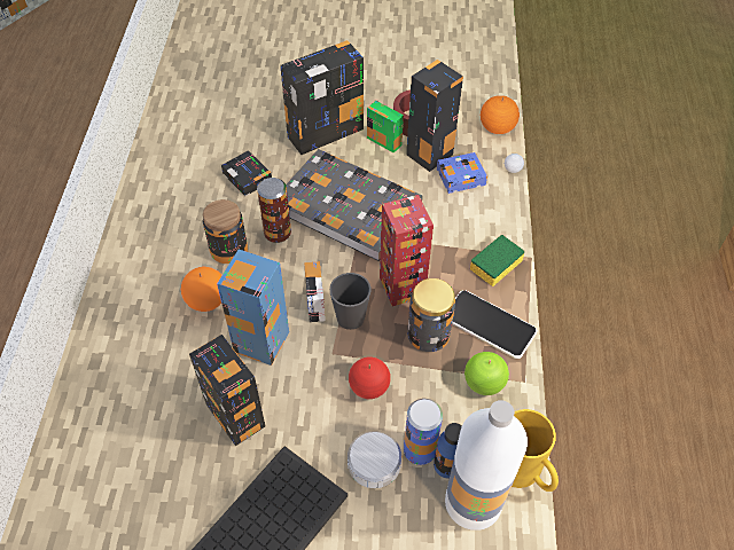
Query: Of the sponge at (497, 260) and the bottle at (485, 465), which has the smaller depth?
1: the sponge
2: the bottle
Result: 2
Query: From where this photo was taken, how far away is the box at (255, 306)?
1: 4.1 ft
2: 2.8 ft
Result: 1
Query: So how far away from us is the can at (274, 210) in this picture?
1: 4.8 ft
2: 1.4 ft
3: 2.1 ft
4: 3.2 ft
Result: 1
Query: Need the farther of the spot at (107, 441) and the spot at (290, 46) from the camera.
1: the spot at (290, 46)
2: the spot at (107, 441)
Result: 1
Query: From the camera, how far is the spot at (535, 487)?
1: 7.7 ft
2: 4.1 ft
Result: 2
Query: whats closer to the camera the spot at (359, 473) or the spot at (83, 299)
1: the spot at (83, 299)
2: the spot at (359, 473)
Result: 2
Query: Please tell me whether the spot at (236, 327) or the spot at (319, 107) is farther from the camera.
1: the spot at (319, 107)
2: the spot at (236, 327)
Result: 1
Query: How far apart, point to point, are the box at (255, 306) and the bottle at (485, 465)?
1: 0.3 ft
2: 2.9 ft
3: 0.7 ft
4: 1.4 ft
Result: 4
